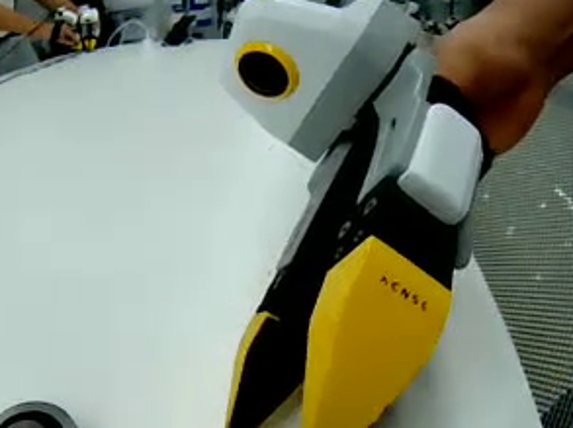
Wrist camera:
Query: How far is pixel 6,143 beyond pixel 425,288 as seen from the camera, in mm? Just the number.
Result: 358
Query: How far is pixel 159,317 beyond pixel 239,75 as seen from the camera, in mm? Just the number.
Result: 30
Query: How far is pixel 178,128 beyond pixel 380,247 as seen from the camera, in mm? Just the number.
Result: 374
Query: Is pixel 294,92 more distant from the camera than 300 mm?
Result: no
